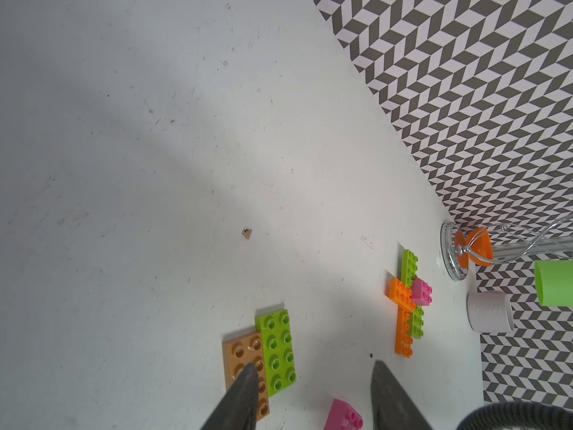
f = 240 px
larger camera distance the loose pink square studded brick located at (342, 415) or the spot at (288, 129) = spot at (288, 129)
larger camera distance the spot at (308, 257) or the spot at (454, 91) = spot at (454, 91)
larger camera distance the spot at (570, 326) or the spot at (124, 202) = spot at (570, 326)
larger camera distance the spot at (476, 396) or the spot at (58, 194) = spot at (476, 396)
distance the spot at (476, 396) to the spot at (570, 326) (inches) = 12.2
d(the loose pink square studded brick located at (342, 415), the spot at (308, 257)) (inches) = 6.3
